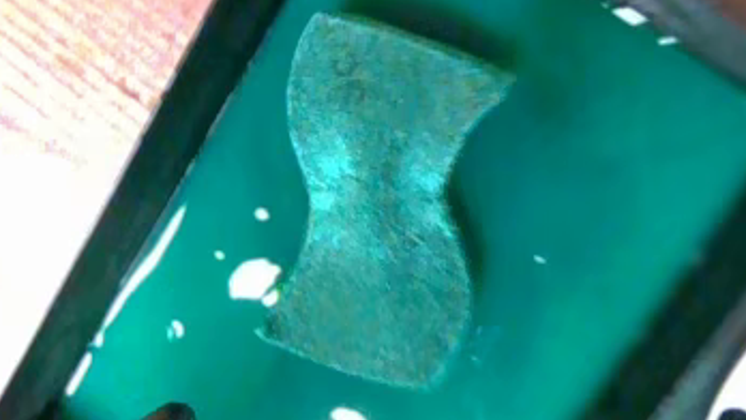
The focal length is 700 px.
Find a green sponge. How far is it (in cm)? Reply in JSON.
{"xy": [389, 93], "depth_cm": 21.7}
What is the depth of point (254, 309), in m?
0.262
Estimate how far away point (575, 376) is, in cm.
26.3
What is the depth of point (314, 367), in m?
0.266
